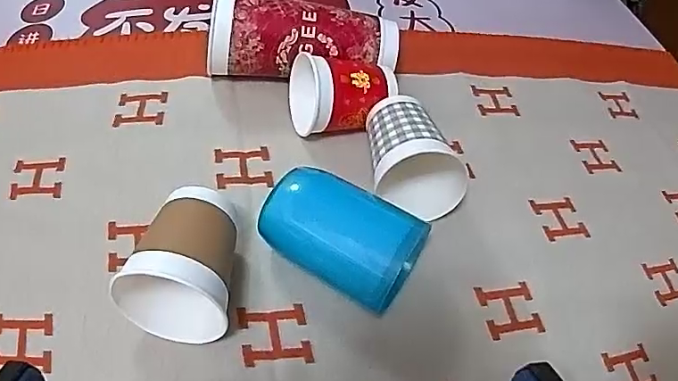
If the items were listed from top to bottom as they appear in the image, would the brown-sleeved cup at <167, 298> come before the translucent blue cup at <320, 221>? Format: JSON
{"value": "no"}
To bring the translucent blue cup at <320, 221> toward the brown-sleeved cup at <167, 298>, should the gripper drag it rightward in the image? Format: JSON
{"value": "no"}
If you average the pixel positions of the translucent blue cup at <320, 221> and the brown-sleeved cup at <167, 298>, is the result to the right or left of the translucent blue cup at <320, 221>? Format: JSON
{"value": "left"}
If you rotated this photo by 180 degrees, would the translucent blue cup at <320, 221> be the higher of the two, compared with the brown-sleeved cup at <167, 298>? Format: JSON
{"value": "no"}
